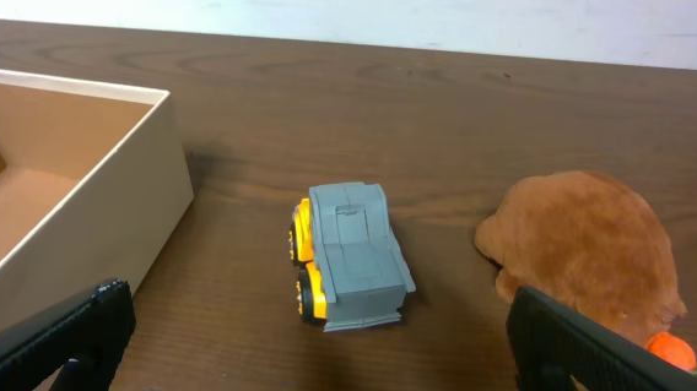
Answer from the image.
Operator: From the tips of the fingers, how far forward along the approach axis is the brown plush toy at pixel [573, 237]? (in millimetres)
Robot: 118
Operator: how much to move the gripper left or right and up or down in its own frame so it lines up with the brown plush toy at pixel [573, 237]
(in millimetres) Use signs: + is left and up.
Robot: -147, -58
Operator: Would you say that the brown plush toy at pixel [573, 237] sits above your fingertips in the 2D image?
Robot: yes
